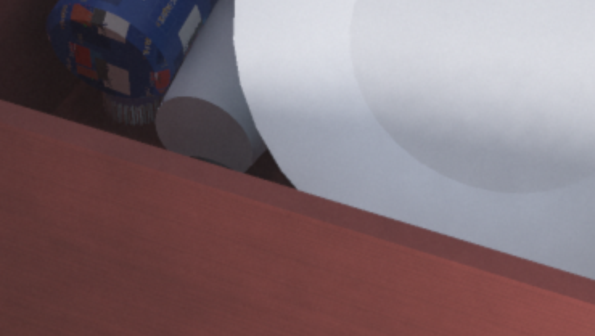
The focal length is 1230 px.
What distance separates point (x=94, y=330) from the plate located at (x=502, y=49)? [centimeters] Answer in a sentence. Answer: That's roughly 22.3 centimetres.
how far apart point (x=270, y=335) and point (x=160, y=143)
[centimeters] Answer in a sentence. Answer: It comes to 30.6 centimetres.
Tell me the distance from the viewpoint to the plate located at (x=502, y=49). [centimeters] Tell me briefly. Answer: 56.5 centimetres, roughly.
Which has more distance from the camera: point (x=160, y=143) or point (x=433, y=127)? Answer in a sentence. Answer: Point (x=160, y=143) sits farther back.
